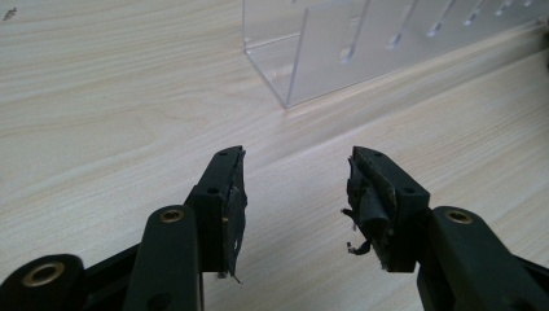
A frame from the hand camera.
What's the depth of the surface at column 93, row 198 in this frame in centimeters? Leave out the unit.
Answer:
14.3
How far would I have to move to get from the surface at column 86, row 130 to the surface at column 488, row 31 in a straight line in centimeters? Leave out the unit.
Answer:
32.4
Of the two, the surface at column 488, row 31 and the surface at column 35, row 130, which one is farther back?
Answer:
surface at column 488, row 31
